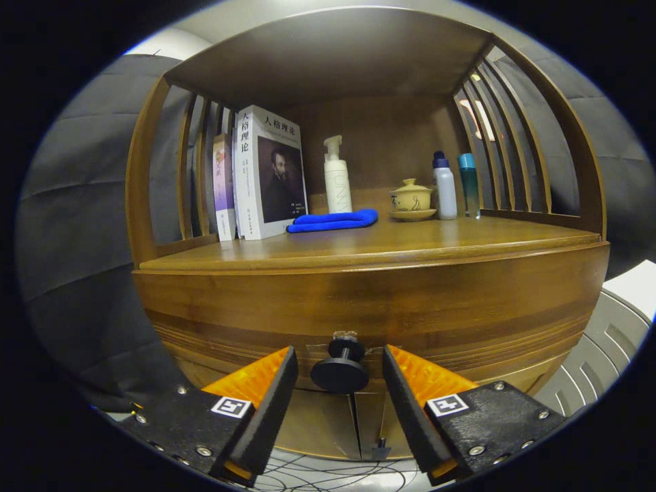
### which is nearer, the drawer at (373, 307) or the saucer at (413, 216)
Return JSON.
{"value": "drawer"}

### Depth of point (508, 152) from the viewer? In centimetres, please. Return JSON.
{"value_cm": 24}

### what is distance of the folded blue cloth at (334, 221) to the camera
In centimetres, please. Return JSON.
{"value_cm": 35}

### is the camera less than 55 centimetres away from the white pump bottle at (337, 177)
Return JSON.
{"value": true}

